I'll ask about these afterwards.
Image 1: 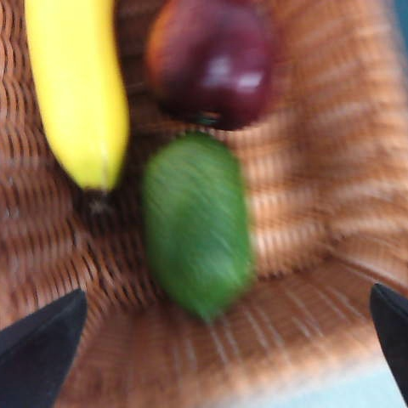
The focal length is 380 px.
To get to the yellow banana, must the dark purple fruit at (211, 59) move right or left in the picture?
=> left
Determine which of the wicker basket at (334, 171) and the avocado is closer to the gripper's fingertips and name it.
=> avocado
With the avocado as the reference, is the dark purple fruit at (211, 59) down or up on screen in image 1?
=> up
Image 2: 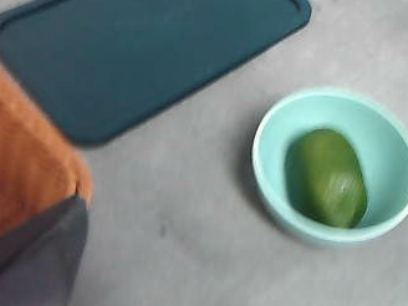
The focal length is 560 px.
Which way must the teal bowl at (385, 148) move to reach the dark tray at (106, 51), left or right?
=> left
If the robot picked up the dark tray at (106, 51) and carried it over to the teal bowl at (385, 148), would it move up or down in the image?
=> down
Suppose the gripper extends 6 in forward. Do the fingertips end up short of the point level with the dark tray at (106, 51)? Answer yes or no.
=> yes
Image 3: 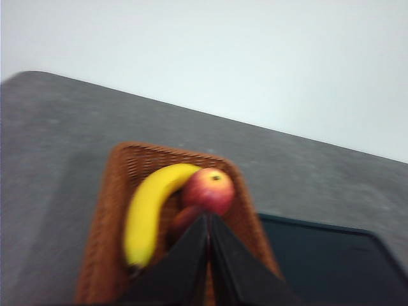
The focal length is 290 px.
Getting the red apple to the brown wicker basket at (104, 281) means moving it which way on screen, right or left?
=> left
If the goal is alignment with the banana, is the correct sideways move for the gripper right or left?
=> left
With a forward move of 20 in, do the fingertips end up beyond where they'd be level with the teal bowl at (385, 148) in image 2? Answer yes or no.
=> yes
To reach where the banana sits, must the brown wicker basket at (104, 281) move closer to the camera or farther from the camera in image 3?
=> farther
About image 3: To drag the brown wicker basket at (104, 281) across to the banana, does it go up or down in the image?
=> up
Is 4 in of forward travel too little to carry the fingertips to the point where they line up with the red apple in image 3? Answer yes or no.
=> yes
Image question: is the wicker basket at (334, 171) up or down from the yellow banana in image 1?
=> down
